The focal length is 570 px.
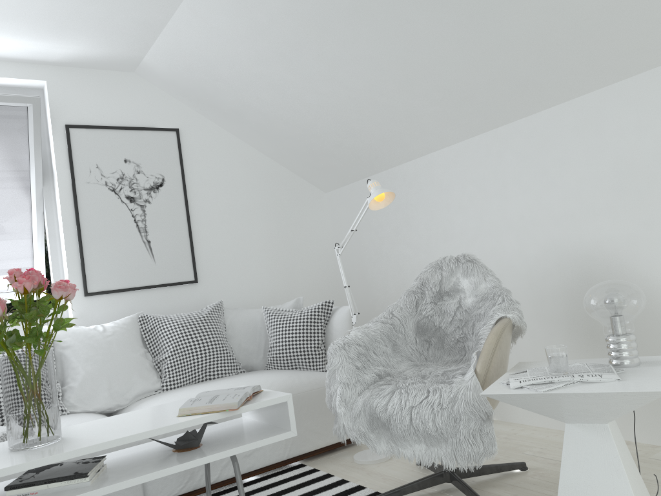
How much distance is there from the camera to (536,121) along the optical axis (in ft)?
9.58

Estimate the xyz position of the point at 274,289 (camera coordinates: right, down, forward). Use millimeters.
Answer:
(-415, 301, 4207)

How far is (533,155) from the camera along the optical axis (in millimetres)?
2948

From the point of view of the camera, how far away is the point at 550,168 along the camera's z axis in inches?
113

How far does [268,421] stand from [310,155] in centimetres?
222

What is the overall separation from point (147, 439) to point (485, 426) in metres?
1.49

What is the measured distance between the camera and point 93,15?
3.03 metres

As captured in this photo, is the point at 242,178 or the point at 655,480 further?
the point at 242,178

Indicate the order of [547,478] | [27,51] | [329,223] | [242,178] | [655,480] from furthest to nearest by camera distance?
[329,223] > [242,178] > [27,51] > [547,478] > [655,480]

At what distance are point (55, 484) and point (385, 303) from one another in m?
2.59

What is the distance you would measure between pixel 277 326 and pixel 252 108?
145cm

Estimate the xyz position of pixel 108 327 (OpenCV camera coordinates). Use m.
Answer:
(-1.23, 0.44, 3.17)

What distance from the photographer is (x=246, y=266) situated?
4.11m

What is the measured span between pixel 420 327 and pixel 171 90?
7.88 feet

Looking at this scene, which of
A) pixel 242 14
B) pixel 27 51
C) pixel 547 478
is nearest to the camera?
pixel 547 478

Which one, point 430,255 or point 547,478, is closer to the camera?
point 547,478

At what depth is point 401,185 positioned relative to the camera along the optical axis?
3.81 meters

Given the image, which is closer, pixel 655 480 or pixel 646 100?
pixel 655 480

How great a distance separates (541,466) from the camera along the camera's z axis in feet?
8.15

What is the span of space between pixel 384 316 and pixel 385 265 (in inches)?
52.7

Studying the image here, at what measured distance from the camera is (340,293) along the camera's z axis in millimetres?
4508

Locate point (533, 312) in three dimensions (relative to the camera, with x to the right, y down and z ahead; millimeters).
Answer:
(1074, 343, 3027)

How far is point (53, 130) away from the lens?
351 cm
